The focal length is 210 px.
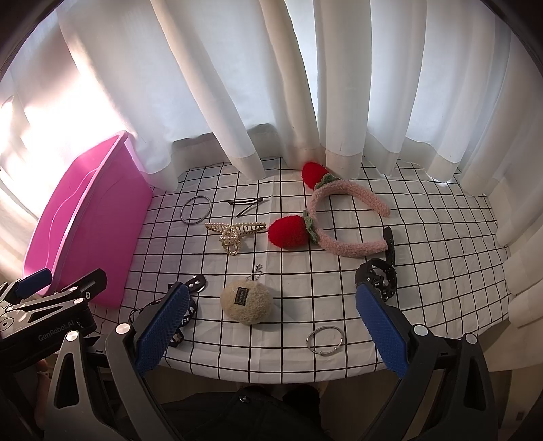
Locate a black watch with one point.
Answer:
[382,271]

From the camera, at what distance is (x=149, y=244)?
0.397 meters

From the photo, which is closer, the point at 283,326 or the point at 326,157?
the point at 283,326

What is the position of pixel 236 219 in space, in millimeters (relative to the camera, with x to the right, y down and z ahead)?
(-69, -22, 396)

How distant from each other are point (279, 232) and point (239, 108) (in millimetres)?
265

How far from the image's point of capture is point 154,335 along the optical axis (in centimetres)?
7.0

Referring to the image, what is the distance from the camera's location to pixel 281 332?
286 millimetres

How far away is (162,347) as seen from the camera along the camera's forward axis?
74 mm

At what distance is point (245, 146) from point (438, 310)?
46.0 cm

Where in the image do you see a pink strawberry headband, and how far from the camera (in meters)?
(339, 221), 0.368 meters

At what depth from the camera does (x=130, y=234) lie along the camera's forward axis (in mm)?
373

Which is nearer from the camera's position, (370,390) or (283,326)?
(283,326)

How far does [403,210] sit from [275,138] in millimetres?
310

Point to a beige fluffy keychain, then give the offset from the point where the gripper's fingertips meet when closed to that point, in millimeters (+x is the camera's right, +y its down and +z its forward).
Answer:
[246,302], offset (-36, 60, 145)

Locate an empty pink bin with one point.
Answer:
[81, 234]

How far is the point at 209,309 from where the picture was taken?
315 millimetres

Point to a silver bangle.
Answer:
(196, 209)

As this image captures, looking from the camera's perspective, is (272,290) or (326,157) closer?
(272,290)

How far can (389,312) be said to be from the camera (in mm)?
78

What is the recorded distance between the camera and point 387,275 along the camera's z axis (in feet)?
0.946

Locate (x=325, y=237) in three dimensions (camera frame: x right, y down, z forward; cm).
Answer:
(8.3, 0.9, 32.3)

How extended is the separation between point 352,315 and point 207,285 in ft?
0.791

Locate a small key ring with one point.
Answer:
[324,340]
